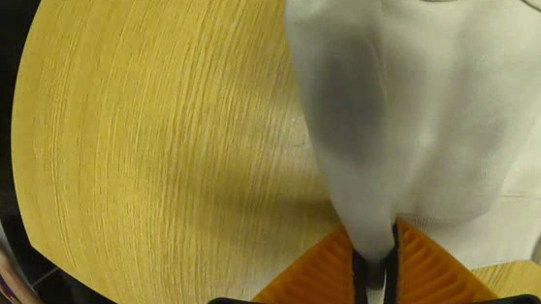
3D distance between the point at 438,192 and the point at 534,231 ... 7.4 cm
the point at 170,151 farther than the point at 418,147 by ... 3.4 cm
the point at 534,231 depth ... 11.8 cm
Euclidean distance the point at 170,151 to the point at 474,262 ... 16.6 cm
